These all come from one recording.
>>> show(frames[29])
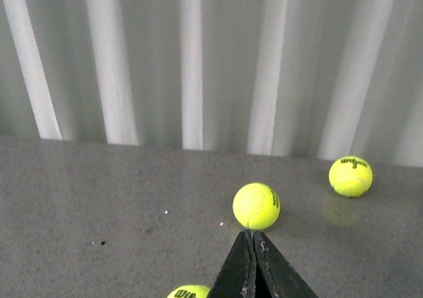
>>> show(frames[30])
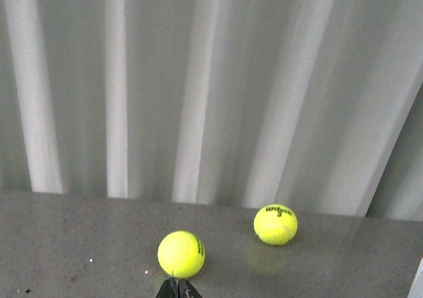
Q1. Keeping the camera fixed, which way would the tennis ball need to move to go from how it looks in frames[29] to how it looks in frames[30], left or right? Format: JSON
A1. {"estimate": "left"}

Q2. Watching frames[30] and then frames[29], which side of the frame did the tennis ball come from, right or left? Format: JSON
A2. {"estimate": "left"}

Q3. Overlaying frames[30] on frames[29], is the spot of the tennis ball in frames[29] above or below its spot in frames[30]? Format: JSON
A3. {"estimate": "above"}

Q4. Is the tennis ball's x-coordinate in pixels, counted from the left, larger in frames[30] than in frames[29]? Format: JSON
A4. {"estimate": "no"}

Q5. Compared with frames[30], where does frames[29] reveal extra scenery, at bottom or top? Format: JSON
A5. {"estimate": "bottom"}

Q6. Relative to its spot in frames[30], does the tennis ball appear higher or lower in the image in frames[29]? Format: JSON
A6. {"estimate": "higher"}

